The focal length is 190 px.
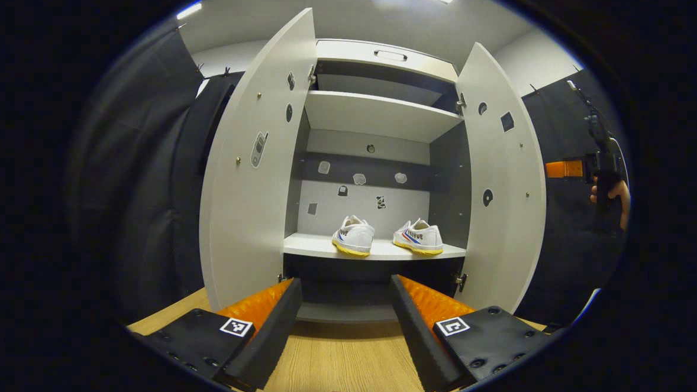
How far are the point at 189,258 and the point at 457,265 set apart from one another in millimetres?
1145

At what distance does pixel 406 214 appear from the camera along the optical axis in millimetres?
678

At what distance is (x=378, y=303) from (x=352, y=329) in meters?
0.135

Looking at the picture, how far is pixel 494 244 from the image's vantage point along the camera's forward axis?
31.1cm

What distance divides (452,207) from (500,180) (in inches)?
8.83

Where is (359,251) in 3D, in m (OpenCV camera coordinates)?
(0.021, 0.122, 0.350)

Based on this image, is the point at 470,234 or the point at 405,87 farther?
the point at 405,87

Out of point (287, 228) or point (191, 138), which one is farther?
point (191, 138)

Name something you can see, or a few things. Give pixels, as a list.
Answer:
- wood floor (334, 362)

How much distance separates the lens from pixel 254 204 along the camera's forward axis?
22.5 cm

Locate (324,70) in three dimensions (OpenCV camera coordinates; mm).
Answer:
(-78, -479, 503)

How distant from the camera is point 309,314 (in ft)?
1.440

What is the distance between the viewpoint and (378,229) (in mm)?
672

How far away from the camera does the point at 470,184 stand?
43.4cm

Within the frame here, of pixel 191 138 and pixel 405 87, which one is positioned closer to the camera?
pixel 405 87

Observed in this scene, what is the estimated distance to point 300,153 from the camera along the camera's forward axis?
564 mm

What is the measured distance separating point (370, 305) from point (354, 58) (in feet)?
2.936

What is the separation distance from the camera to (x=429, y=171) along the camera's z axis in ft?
2.245
